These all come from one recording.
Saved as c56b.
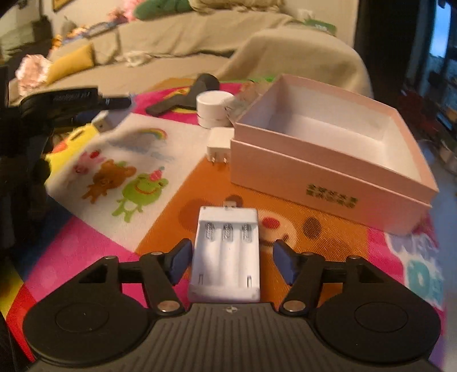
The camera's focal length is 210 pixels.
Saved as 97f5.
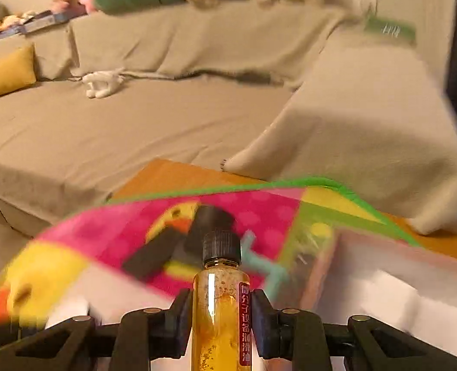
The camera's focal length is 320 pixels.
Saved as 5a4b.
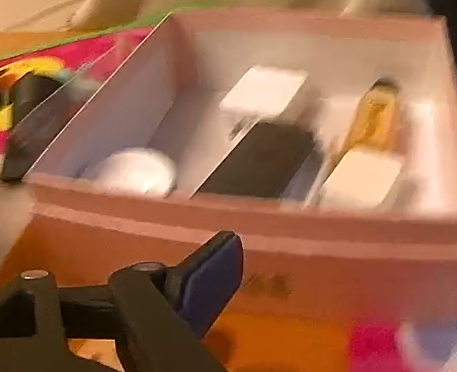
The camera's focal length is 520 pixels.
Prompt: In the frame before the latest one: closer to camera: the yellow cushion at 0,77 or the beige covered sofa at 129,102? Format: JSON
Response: {"estimate": "beige covered sofa"}

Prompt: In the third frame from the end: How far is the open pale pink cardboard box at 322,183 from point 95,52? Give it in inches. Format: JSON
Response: {"estimate_in": 67.5}

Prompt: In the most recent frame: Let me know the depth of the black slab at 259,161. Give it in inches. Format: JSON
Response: {"estimate_in": 10.9}

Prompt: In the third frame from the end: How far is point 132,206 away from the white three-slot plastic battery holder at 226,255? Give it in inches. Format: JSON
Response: {"estimate_in": 4.3}

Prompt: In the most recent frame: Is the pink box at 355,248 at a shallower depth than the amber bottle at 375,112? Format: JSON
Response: {"estimate": true}

